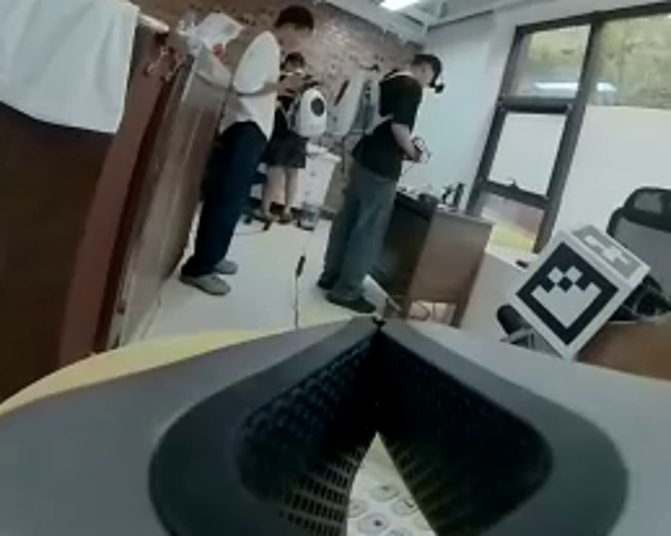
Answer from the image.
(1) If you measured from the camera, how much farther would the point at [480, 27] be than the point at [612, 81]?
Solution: The point at [480, 27] is more remote from the camera than the point at [612, 81] by 92 cm.
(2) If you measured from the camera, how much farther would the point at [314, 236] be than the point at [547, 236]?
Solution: The point at [314, 236] is more remote from the camera than the point at [547, 236] by 73 cm.
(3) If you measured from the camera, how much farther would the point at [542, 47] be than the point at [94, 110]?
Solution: The point at [542, 47] is more remote from the camera than the point at [94, 110] by 229 cm.
